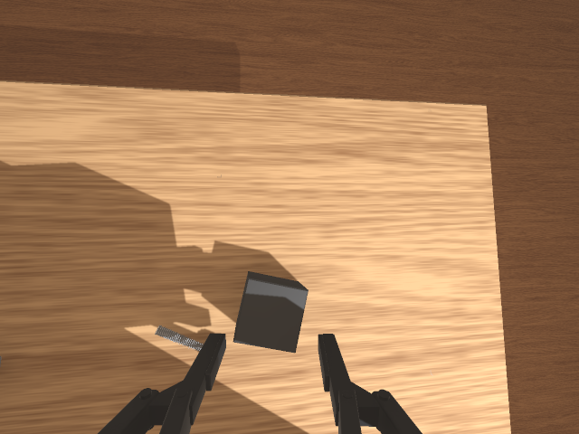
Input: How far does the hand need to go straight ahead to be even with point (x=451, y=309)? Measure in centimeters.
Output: Around 4.0 centimeters to go.
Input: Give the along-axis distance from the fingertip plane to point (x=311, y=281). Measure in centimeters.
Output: Something like 3.2 centimeters.
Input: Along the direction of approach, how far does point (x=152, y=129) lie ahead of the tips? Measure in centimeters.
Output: Around 4.3 centimeters forward.
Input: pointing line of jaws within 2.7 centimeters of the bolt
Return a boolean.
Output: false
